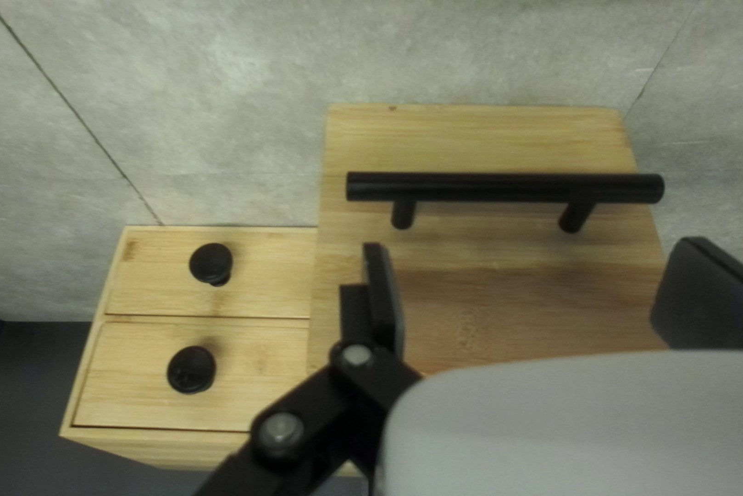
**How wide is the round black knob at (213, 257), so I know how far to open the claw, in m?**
0.030m.

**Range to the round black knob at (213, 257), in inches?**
13.9in.

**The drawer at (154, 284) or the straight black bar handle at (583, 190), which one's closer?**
The straight black bar handle.

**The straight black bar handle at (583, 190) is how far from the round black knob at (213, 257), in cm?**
24.6cm.

